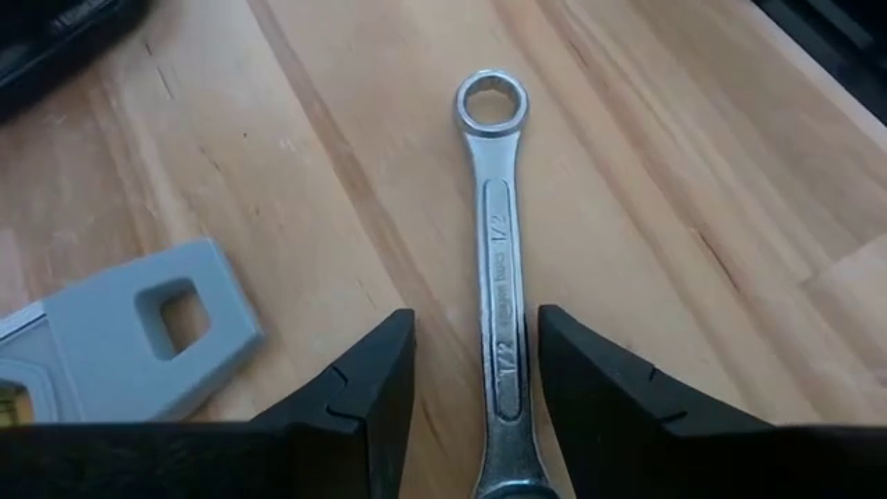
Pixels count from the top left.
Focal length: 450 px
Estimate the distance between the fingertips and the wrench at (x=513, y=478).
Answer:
Approx. 0.032 m
